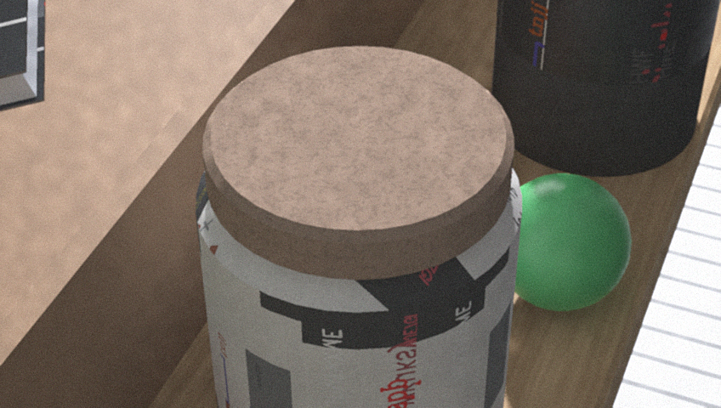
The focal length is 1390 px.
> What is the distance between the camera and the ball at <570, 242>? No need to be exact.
Roughly 16 in
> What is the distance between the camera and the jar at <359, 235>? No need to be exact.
Roughly 12 in
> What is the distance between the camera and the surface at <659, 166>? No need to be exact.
Roughly 19 in
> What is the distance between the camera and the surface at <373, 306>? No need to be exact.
Roughly 12 in
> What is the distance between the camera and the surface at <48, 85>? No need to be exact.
Roughly 21 in
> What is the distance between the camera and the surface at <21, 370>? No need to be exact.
Roughly 13 in
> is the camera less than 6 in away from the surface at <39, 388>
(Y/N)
N
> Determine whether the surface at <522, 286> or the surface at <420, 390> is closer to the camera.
The surface at <420, 390>
